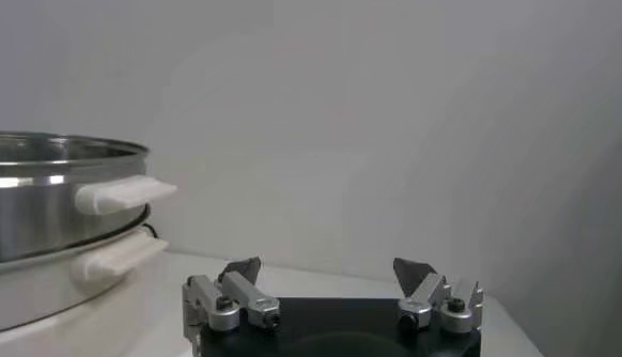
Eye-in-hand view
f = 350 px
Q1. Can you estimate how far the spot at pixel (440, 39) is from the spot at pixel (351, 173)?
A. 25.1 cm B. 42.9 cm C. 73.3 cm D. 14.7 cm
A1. A. 25.1 cm

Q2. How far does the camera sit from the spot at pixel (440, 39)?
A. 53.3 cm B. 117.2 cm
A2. A. 53.3 cm

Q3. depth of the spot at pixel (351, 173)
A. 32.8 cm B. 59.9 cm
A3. B. 59.9 cm

